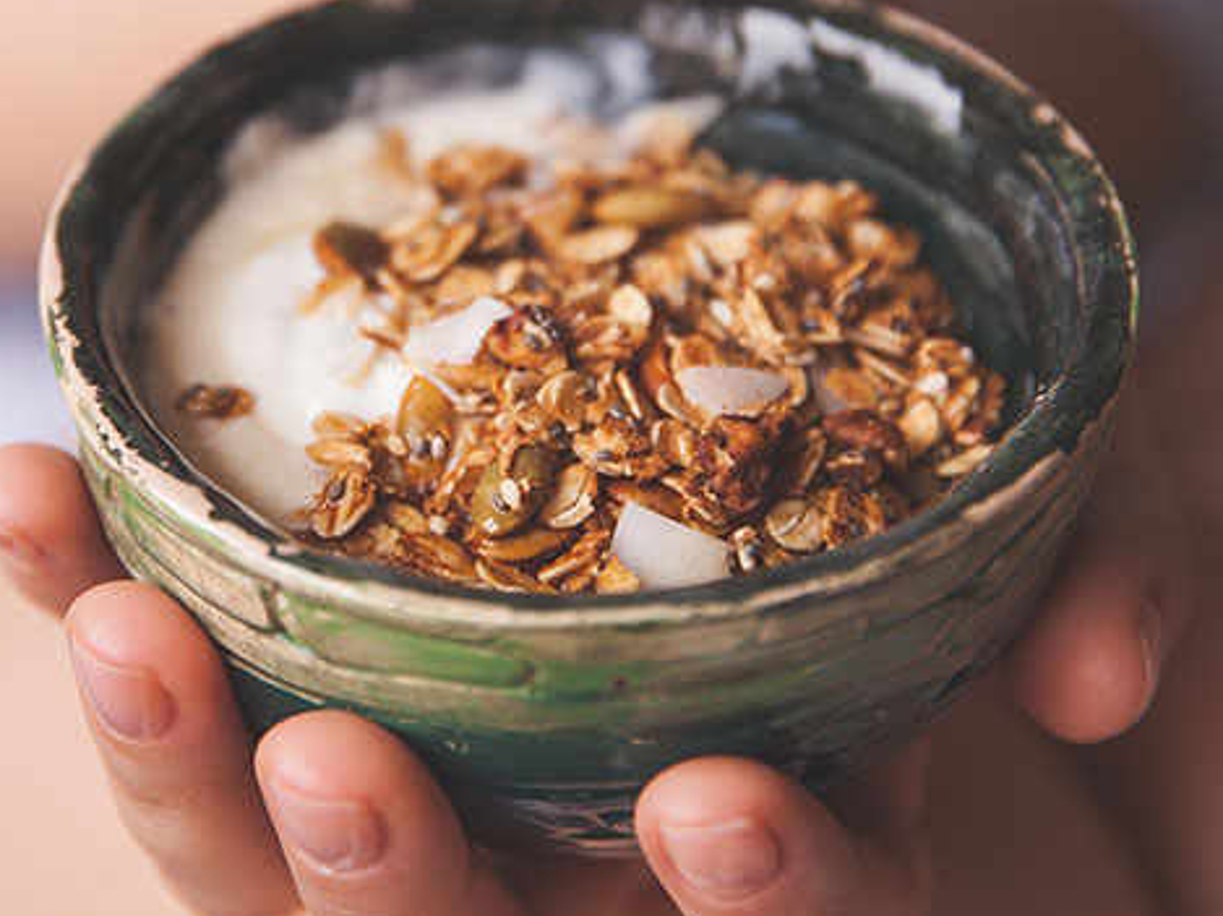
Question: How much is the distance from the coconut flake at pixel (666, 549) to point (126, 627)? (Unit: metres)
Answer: 0.057 metres

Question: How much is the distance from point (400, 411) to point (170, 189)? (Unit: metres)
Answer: 0.048 metres

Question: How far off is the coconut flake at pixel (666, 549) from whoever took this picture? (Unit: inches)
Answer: 11.3 inches

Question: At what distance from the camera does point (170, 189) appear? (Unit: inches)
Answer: 13.2 inches

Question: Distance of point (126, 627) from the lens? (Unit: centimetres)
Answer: 28.7 centimetres

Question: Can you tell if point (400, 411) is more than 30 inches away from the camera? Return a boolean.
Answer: false

